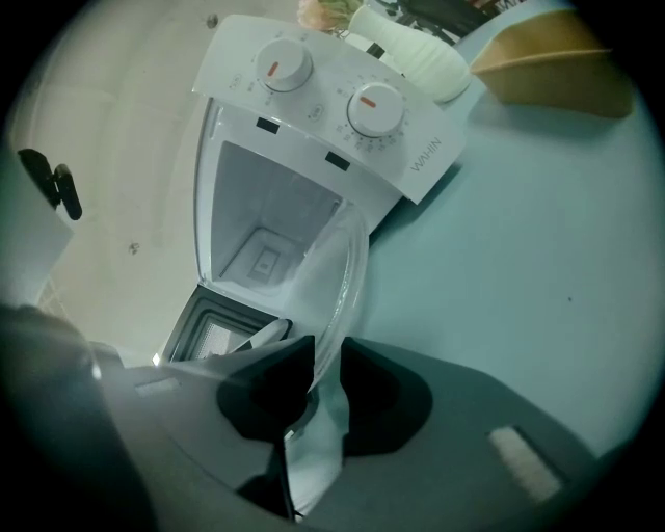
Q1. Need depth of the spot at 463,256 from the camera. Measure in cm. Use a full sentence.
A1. The z-distance from the camera to the spot at 463,256 is 9.0 centimetres.

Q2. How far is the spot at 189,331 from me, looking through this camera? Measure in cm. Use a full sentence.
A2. The distance between the lens and the spot at 189,331 is 22.7 centimetres.

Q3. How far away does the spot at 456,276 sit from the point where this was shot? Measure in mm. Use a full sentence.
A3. In this image, the depth of the spot at 456,276 is roughly 90 millimetres.

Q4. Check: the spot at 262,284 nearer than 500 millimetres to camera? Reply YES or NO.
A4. YES

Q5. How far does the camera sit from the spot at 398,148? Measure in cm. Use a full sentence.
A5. The spot at 398,148 lies at roughly 10.4 centimetres from the camera.

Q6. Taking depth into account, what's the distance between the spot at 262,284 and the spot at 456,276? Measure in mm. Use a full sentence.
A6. The spot at 262,284 and the spot at 456,276 are 391 millimetres apart.

